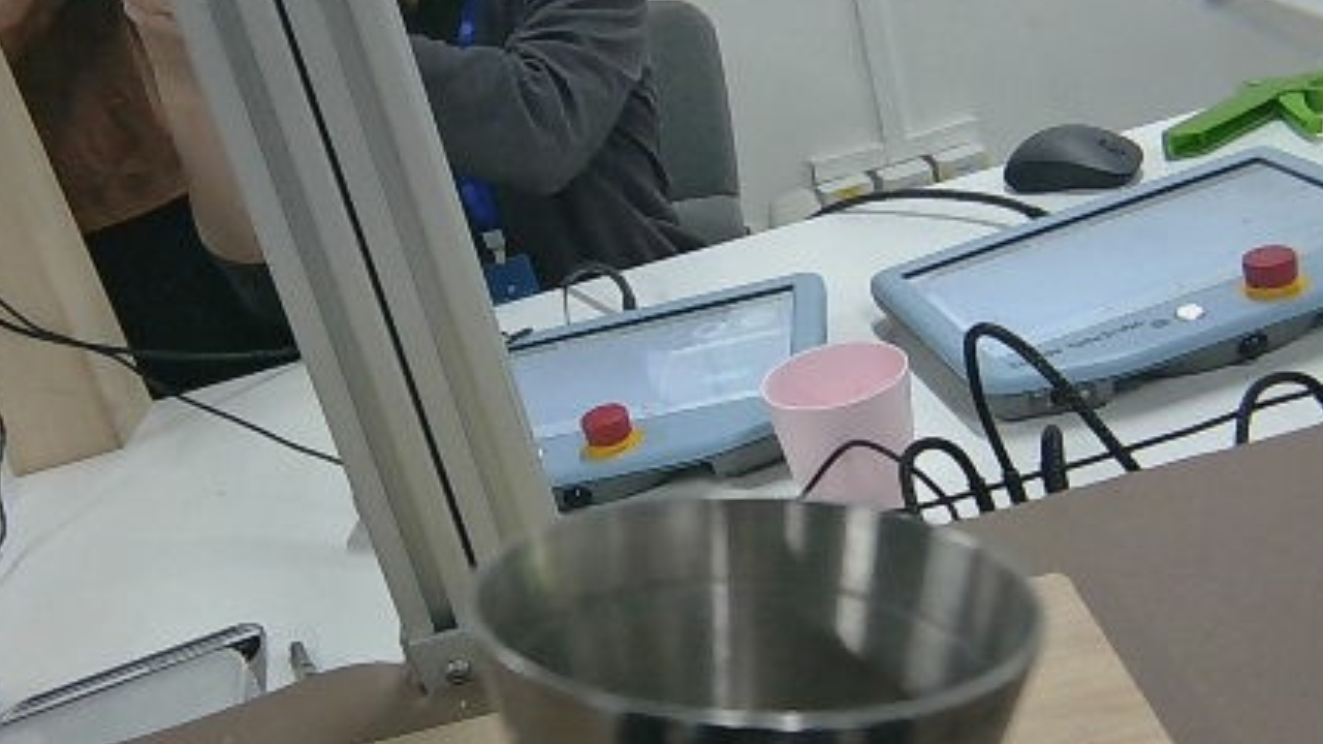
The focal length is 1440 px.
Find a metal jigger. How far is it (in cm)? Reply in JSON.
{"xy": [769, 683], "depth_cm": 12.4}
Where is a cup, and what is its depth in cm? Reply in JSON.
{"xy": [831, 395], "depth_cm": 74.9}
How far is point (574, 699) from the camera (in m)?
0.098
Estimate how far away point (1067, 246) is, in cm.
94.0
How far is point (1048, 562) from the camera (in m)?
0.497
